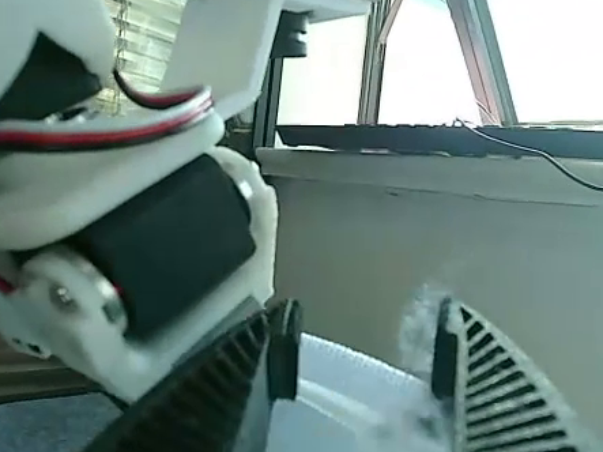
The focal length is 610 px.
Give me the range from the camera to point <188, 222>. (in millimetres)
Estimated at 120 millimetres.
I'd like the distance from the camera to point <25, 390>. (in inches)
It's 25.4 inches away.
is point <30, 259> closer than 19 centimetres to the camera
yes
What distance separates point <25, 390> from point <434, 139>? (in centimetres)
Around 47.2 centimetres, point to point.
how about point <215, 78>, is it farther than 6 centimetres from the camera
yes
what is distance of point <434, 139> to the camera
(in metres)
It's 0.517 metres away.
